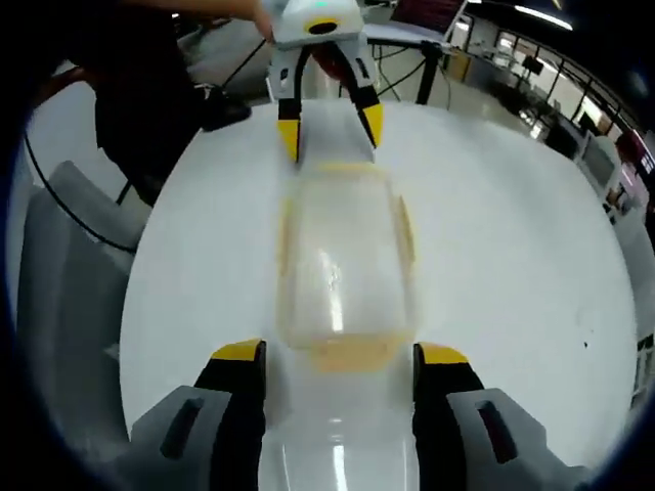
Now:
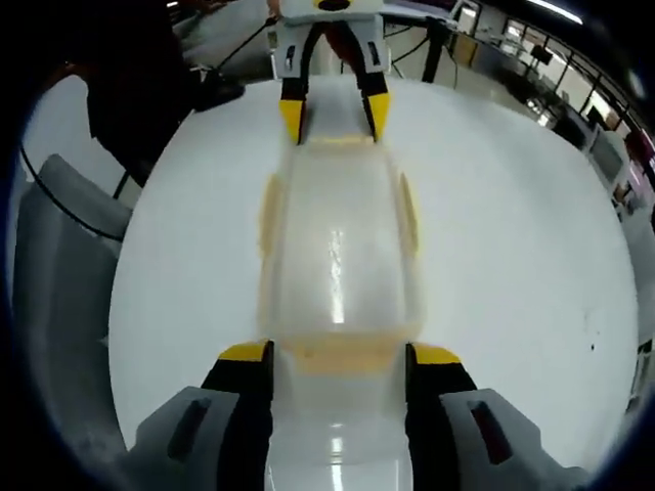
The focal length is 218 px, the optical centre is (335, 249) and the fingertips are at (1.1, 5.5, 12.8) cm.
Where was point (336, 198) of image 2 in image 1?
[338, 215]
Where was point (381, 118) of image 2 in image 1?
[377, 132]
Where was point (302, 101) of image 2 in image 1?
[297, 121]
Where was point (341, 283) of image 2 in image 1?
[342, 290]
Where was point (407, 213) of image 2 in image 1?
[404, 229]
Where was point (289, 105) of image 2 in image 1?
[286, 125]
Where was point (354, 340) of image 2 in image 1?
[357, 341]
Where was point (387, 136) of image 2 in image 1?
[383, 154]
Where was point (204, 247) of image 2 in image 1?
[216, 260]
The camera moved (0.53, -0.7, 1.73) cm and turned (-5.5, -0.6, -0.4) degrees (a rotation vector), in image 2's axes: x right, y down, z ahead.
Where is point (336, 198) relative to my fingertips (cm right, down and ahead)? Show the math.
In image 1: (338, 215)
Lens distortion: small
Without the rotation = (338, 215) rotated by (5.5, 0.6, 0.4) degrees = (341, 193)
Parallax in x = 341 − 336 = 5 px, too small to triangulate
Depth ≈ 17.4 cm
Right of the camera = (x − centre x) × depth / focal length = (336 − 335) × 17.4 / 218 = 0.1 cm
Down from the camera = (y − centre y) × depth / focal length = (198 − 249) × 17.4 / 218 = -4.1 cm
From the fingertips = (right, down, depth) − fingertips = (0.1, -4.1, 17.4) − (1.1, 5.5, 12.8) = (-1.0, -9.6, 4.6) cm
Would the fingertips close on that exact spot? no
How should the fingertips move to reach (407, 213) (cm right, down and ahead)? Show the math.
In image 1: (404, 229)
Lens distortion: small
Without the rotation = (404, 229) rotated by (5.5, 0.6, 0.4) degrees = (408, 208)
Parallax in y = 208 − 213 = -5 px, too small to triangulate
Depth ≈ 16.9 cm
Right of the camera ≈ 5.9 cm
Down from the camera ≈ -2.9 cm
From the fingertips = (right, down, depth) − fingertips = (5.9, -2.9, 16.9) − (1.1, 5.5, 12.8) = (4.8, -8.4, 4.1) cm
Would the fingertips close on that exact spot? no
